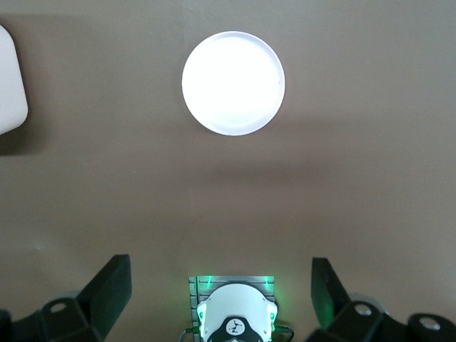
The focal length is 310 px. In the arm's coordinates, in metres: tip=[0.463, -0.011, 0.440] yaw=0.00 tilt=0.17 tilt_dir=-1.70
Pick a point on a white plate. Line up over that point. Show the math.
White plate: pixel (233, 84)
Spot straight below the gripper: (241, 117)
Gap right in the image ≈ -0.013 m
Gap up in the image ≈ 0.062 m
Image right, in the arm's axes = (cos(yaw), sin(yaw)) = (cos(0.00), sin(0.00)) = (1.000, 0.000)
Image up, in the arm's axes = (-sin(yaw), cos(yaw)) = (0.000, 1.000)
Move = gap right × image right + gap up × image up = -0.013 × (1.000, 0.000) + 0.062 × (0.000, 1.000) = (-0.013, 0.062) m
Goal = tip + move = (0.463, -0.011) + (-0.013, 0.062) = (0.450, 0.051) m
Distance to move = √((-0.013)² + 0.062²) = 0.063 m
Lined up already (within 0.02 m)? 0.063 ≥ 0.02, so no
